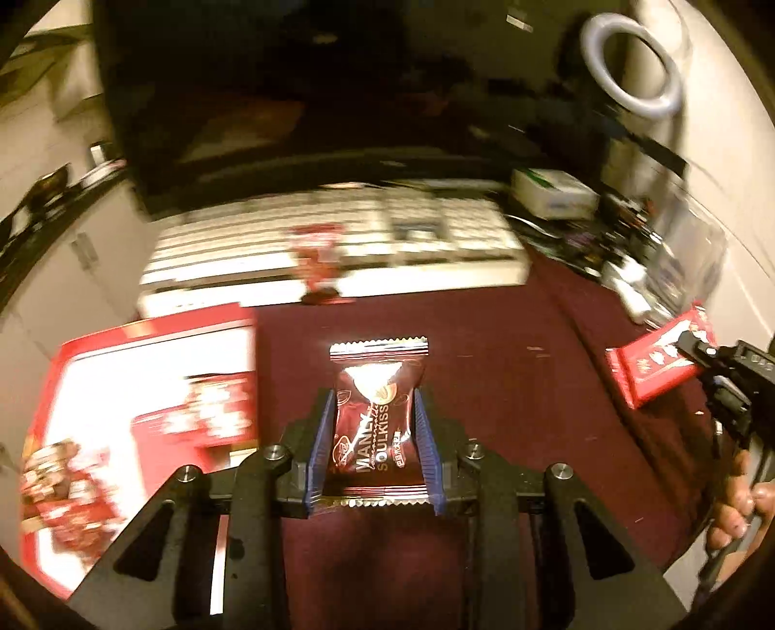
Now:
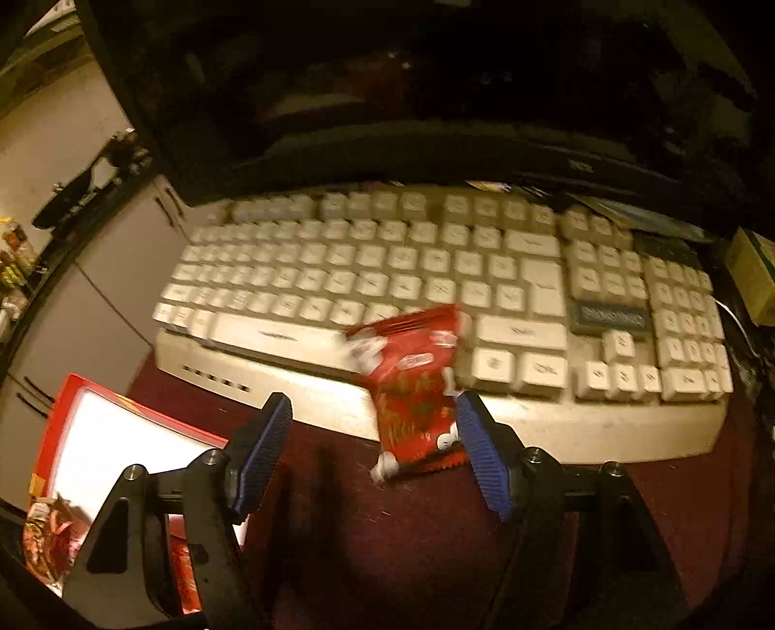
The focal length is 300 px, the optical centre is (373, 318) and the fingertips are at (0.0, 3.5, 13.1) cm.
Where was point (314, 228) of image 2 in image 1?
[245, 216]
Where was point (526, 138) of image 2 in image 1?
[361, 155]
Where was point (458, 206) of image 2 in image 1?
[326, 195]
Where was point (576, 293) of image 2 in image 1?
[390, 220]
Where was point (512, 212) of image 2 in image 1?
[356, 193]
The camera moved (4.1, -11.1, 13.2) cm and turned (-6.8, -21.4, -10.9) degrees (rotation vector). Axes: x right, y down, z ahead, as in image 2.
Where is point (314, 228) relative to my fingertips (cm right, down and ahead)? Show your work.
Same point in image 1: (245, 216)
Lens distortion: too large to triangulate
Depth ≈ 19.0 cm
Right of the camera ≈ -3.9 cm
Down from the camera ≈ -6.0 cm
Offset = (right, down, depth) - fingertips = (-3.9, -6.0, 19.0) - (0.0, 3.5, 13.1) = (-3.9, -9.5, 5.9) cm
Between the fingers? no
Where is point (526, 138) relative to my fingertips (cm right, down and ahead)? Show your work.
Same point in image 1: (361, 155)
Lens distortion: too large to triangulate
Depth ≈ 14.3 cm
Right of the camera ≈ 9.5 cm
Down from the camera ≈ -11.1 cm
Offset = (right, down, depth) - fingertips = (9.5, -11.1, 14.3) - (0.0, 3.5, 13.1) = (9.5, -14.6, 1.2) cm
Between the fingers? no
